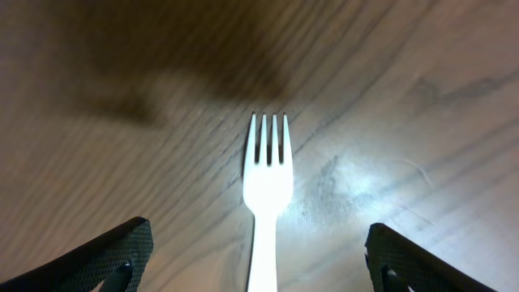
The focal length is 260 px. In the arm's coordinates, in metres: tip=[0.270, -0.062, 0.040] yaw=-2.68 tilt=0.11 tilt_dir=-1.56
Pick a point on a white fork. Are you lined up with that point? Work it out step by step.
White fork: at (268, 178)
Where the gripper would land: (252, 179)
Offset right in the image ≈ 0.008 m
Offset up in the image ≈ 0.001 m
Image right, in the arm's axes = (cos(yaw), sin(yaw)) = (cos(-2.68), sin(-2.68)) = (-0.895, -0.445)
Image up, in the arm's axes = (-sin(yaw), cos(yaw)) = (0.445, -0.895)
Move = offset right · image right + offset up · image up = 0.008 · (-0.895, -0.445) + 0.001 · (0.445, -0.895) = (-0.007, -0.004) m
Target = tip + move = (0.270, -0.062) + (-0.007, -0.004) = (0.263, -0.066) m
Distance to move = √((-0.007)² + (-0.004)²) = 0.008 m
Lined up (within 0.02 m)? 0.008 < 0.02, so yes
